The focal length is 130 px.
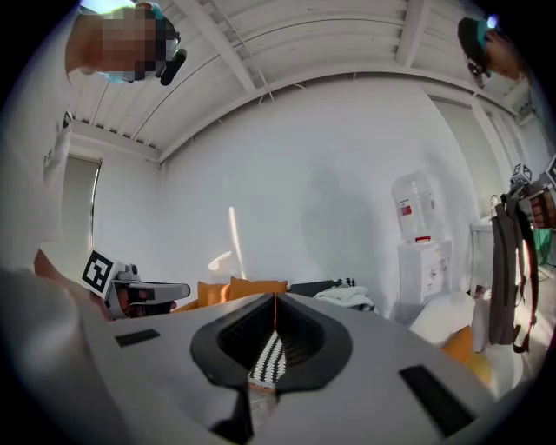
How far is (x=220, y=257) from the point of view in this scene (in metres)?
1.33

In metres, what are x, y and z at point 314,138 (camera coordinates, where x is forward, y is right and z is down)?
(1.027, 0.338, -0.807)

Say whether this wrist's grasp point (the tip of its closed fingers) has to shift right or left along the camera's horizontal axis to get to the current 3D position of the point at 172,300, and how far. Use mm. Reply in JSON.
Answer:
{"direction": "left", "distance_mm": 207}

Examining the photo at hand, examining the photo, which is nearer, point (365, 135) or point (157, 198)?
point (365, 135)

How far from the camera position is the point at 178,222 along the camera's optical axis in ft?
5.24

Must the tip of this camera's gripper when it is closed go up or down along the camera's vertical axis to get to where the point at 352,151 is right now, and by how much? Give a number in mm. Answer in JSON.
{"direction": "up", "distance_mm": 696}

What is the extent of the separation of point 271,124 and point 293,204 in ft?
2.99

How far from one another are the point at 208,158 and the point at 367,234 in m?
1.90

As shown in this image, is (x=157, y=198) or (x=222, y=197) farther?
(x=157, y=198)

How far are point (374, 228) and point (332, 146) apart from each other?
76.6cm

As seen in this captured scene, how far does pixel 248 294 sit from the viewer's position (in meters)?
1.00

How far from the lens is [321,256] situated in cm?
100.8

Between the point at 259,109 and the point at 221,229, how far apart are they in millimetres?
1449

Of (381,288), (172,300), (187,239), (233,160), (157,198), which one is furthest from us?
(157,198)

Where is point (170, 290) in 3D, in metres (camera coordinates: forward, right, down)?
(0.205, -0.213, 0.125)

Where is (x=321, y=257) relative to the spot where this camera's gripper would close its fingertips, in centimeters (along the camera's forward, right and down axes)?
(90.0, 36.3, 18.5)

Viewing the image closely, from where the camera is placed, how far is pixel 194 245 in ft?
4.83

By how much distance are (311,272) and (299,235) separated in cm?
32.5

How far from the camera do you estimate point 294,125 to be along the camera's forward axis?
1.09 m

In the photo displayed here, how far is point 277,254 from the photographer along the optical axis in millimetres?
1126

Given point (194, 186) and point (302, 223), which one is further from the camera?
point (194, 186)

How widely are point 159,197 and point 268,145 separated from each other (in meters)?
2.11

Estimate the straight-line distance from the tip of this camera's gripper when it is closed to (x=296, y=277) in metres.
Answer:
1.05

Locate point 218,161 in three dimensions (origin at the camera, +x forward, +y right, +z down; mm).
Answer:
(1373, -693, -787)

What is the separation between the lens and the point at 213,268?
1363 millimetres

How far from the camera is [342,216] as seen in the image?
3.150ft

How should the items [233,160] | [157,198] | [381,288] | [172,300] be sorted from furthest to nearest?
[157,198] → [233,160] → [381,288] → [172,300]
